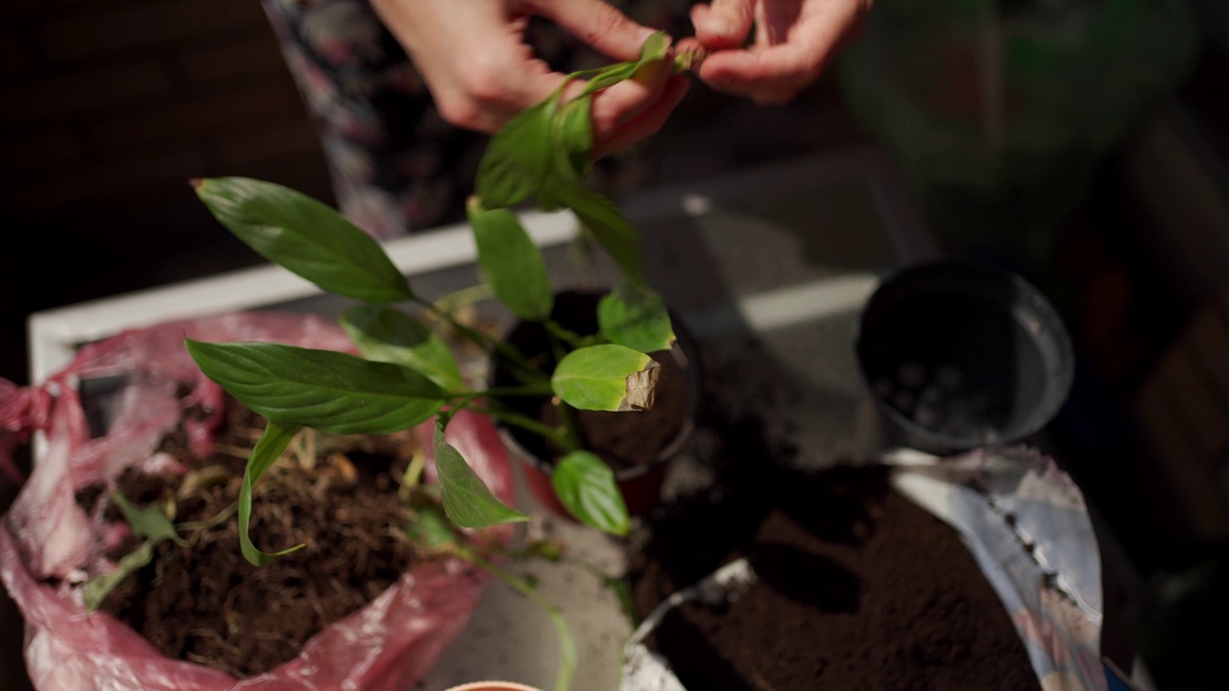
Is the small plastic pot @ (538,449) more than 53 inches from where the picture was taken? No
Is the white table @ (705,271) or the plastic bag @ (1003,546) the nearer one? plastic bag
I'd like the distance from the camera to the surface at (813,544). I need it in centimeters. 65.5
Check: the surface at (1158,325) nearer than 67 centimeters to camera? No
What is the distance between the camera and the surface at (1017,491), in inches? 25.2
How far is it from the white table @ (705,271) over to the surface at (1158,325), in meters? 0.484
